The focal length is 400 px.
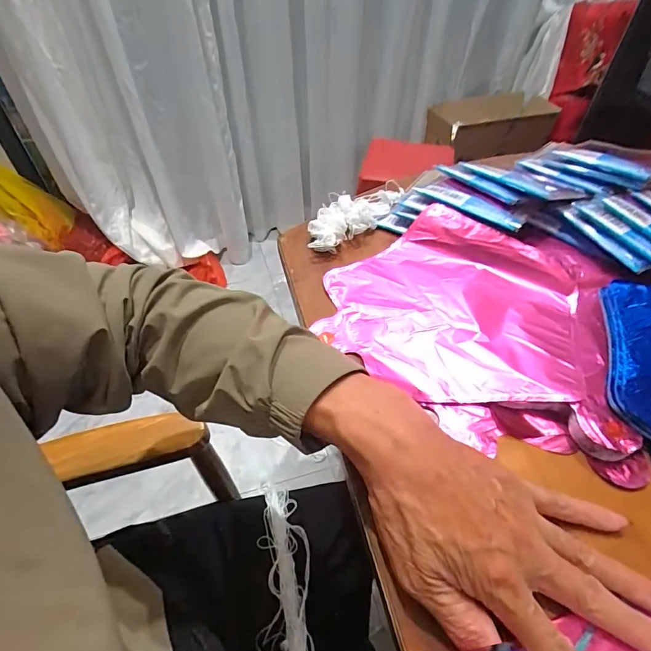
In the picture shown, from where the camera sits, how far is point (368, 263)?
1.420 ft

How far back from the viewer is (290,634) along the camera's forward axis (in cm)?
46.3

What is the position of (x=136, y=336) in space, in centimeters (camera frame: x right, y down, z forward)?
(-13.7, 0.8, 29.4)

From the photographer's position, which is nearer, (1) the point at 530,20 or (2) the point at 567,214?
(2) the point at 567,214

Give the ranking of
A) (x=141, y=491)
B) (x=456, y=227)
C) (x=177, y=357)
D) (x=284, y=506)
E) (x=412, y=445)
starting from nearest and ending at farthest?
(x=412, y=445)
(x=177, y=357)
(x=456, y=227)
(x=284, y=506)
(x=141, y=491)

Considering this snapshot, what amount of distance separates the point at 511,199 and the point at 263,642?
569 millimetres

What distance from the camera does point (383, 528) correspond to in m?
0.233

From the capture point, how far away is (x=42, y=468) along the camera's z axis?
0.706 ft

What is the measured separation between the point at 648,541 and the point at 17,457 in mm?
381

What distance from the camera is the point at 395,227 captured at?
469 millimetres

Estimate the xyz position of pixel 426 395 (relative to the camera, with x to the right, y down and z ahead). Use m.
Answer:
(0.081, 0.056, 0.326)

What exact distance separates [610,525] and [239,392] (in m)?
0.252

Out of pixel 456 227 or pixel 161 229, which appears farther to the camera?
pixel 161 229

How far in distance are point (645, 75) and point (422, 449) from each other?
2086 millimetres

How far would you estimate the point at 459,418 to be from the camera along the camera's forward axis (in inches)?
12.38

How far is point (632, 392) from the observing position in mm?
317

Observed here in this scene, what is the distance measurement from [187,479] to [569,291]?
3.329 ft

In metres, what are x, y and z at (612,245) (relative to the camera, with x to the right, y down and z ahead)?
(0.307, -0.086, 0.433)

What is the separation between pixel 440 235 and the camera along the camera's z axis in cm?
44.4

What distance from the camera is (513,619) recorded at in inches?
8.30

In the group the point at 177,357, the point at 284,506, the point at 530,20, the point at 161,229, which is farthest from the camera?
the point at 530,20

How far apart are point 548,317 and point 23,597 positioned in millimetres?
420

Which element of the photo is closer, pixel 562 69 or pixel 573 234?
pixel 573 234
